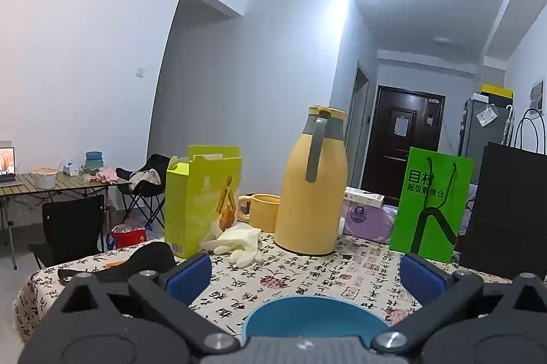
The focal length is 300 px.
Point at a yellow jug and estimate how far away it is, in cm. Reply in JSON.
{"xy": [315, 177], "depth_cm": 60.4}
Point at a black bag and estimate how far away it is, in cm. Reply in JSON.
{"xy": [515, 225], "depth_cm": 61.8}
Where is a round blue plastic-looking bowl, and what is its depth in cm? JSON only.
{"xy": [293, 316], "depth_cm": 31.4}
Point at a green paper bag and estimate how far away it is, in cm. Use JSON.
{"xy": [434, 195], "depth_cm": 72.4}
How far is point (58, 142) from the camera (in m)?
1.75
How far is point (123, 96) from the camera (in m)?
2.28
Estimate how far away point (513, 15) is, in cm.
207.2
